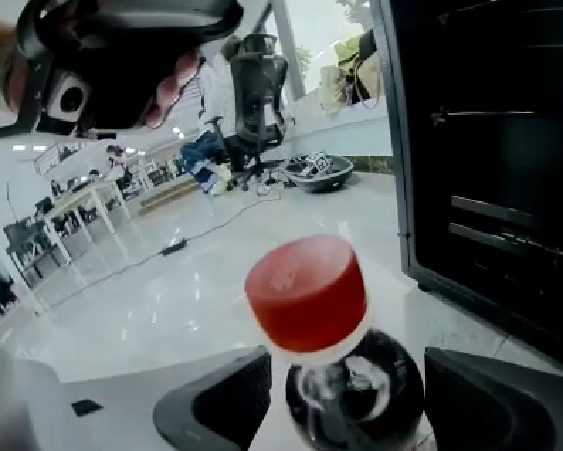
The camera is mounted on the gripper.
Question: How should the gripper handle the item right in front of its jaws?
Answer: Hold it gently and keep it upright

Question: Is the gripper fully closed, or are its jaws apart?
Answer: Jaws apart

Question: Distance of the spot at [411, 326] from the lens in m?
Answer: 0.255 metres

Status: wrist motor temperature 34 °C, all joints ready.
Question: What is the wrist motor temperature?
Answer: 34 °C

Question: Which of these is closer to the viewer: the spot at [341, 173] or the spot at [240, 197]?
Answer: The spot at [341, 173]

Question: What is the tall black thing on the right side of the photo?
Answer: It looks like a black cabinet or rack.

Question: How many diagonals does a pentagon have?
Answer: A pentagon has five diagonals.

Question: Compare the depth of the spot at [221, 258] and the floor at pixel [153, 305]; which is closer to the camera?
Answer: The floor at pixel [153, 305]

